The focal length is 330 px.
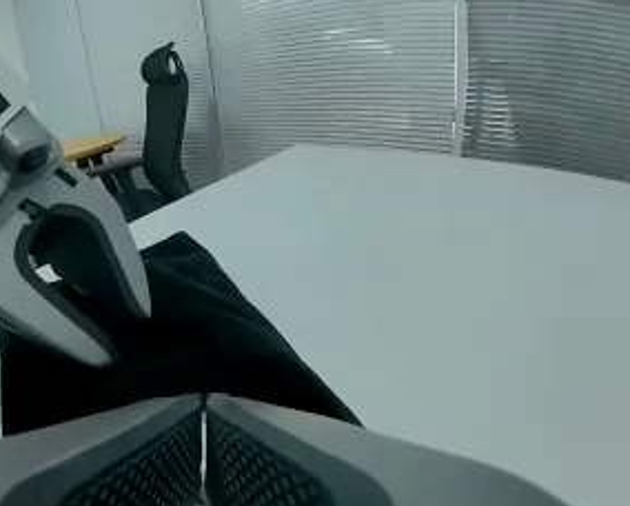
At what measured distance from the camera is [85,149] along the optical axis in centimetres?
122.1

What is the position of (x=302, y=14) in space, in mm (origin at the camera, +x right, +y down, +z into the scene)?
(-1, -895, 1127)

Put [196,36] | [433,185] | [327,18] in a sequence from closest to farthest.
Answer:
[433,185] → [327,18] → [196,36]

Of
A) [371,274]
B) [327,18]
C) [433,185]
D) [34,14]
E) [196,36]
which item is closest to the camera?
[371,274]

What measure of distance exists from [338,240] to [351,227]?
0.042 metres

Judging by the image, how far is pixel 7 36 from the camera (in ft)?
5.608

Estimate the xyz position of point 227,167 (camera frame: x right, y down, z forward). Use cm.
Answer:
(-41.9, -42.4, 158.7)

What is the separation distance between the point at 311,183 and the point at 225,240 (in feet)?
0.812

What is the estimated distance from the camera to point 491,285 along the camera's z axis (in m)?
0.344

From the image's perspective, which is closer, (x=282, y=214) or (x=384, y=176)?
(x=282, y=214)

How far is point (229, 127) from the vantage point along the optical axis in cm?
148.3

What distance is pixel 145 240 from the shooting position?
1.388 ft

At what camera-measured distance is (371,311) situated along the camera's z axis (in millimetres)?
311

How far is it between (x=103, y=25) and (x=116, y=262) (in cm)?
213.2

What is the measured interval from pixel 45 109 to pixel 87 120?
2.292 ft

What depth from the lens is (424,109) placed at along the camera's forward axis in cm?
114.6

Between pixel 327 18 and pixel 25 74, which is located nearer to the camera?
pixel 327 18

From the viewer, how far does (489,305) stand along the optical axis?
317 millimetres

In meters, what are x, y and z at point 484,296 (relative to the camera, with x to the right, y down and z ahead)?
(0.165, 0.042, 0.329)

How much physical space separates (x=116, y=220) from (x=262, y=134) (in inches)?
53.40

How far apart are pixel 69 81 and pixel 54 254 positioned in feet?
8.201

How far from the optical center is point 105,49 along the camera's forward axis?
152.6cm
